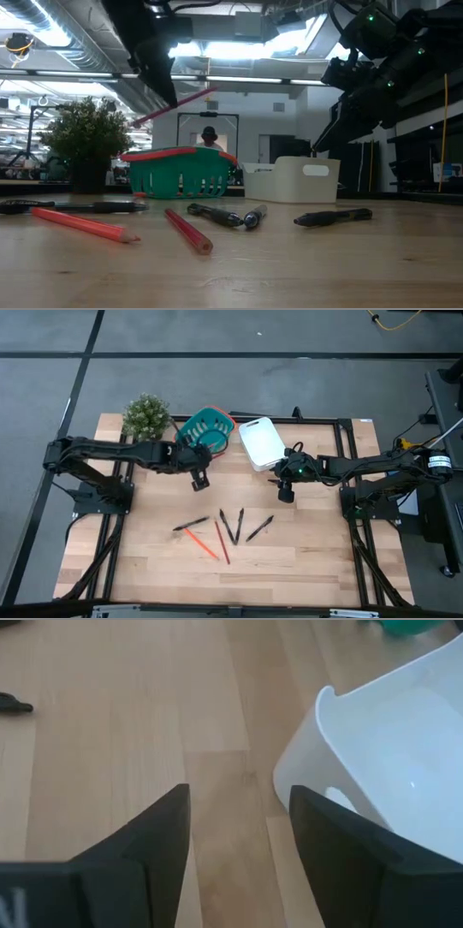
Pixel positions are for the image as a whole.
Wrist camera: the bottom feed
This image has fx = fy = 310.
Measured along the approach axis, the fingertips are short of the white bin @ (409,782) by 10.7 cm.
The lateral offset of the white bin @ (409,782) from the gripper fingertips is 13.5 cm to the right.
